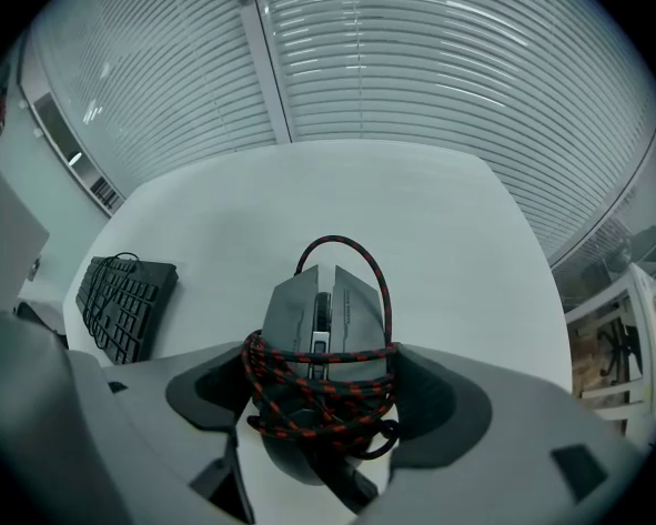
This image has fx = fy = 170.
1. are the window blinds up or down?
down
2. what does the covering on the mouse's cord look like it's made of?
braided fabric
3. By how much does the camera's distance to point (242, 282) exceed its distance to the mouse near (322, 310)?
4.7 centimeters.
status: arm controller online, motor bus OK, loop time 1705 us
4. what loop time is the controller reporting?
The reported loop time is 1705 us.
5. Estimate how far from the lens point (217, 242) is.
18.5 centimeters.
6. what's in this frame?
A gripper is at a computer mouse wrapped in its black and red cord over a white table, with a small black keypad or keyboard to the left and closed blinds behind.
